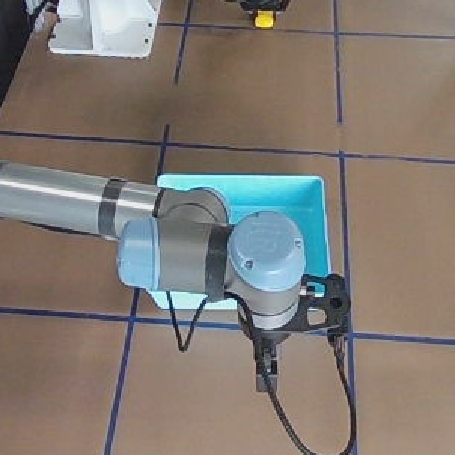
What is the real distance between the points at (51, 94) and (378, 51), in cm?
82.5
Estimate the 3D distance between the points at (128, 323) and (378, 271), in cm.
48.4
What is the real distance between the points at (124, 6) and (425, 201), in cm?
87.1
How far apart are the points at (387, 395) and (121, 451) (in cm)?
45.3
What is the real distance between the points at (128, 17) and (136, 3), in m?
0.041
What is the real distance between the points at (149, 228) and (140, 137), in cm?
70.7
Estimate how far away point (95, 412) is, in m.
0.934
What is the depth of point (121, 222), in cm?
69.9
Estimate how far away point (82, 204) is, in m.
0.703
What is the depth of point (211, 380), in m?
0.961
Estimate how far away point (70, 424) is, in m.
0.923
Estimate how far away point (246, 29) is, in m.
1.470
